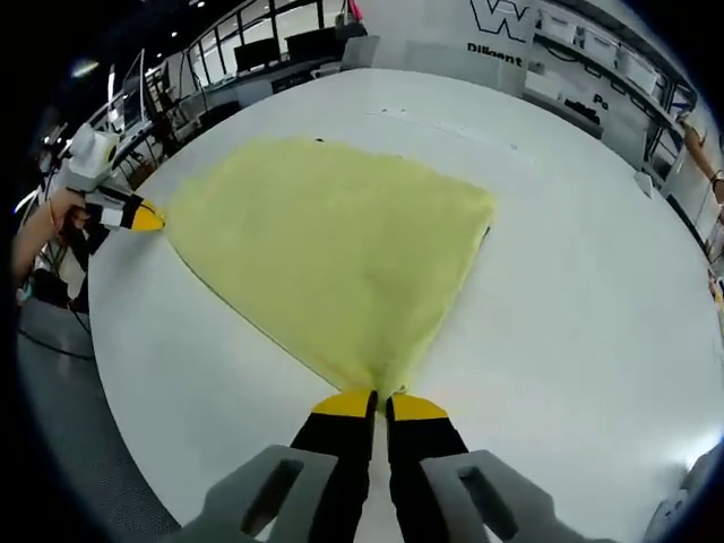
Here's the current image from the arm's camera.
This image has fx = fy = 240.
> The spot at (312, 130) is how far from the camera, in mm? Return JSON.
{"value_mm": 309}
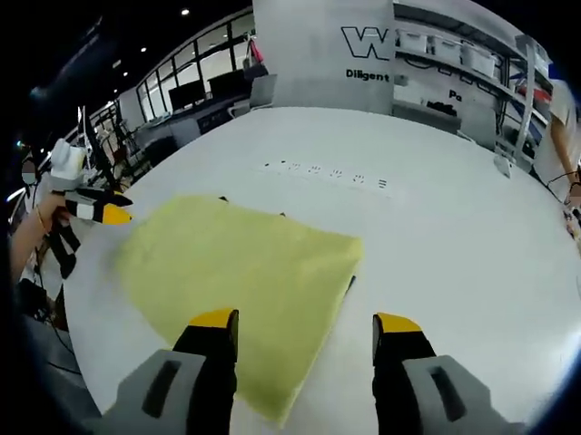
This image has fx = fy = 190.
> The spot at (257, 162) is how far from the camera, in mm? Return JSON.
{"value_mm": 394}
